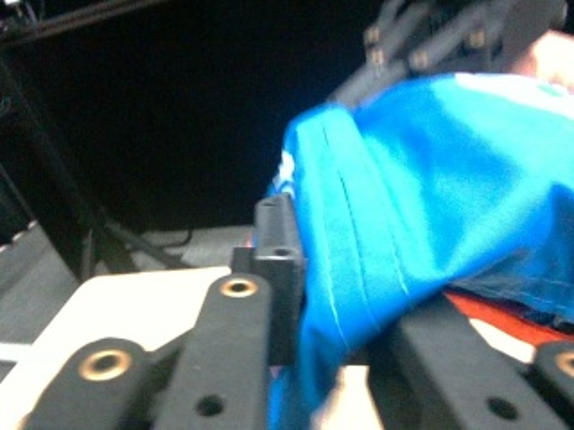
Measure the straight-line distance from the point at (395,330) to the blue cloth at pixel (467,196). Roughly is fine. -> It's about 0.03 meters.
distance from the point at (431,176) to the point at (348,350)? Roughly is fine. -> Best guess: 0.04 meters.
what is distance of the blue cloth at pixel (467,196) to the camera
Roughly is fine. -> It's about 0.07 meters away.
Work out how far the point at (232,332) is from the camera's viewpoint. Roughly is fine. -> Maybe 0.06 meters.
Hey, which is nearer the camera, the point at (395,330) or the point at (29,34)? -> Closer: the point at (395,330)
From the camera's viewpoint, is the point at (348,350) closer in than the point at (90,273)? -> yes
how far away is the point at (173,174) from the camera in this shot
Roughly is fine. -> I'd say 1.56 meters.
